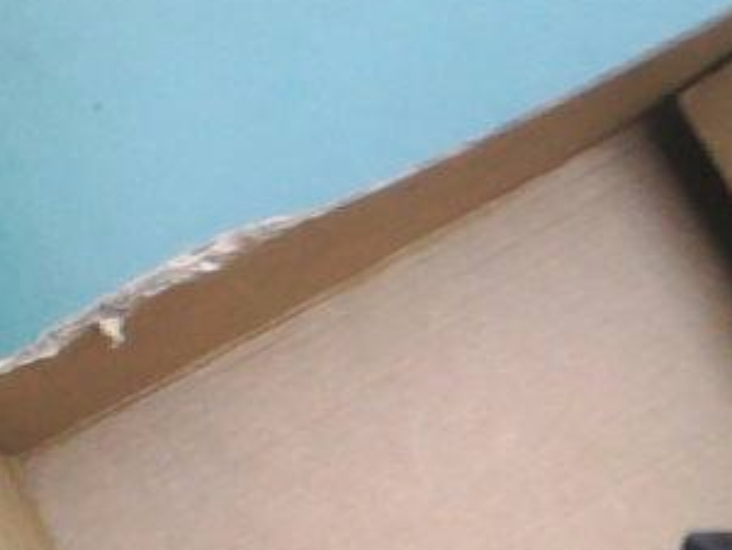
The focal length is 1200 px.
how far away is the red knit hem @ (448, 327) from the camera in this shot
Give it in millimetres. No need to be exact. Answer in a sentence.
I can't tell, because I don't see any red knit hem.
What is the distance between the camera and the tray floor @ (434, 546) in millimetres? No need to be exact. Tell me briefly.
300 mm.
